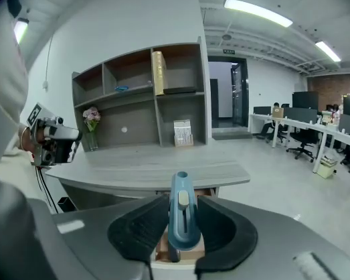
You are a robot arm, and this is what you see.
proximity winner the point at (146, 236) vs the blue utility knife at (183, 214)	point at (146, 236)
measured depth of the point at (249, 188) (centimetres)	97
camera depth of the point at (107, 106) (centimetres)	65
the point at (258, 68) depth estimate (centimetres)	230
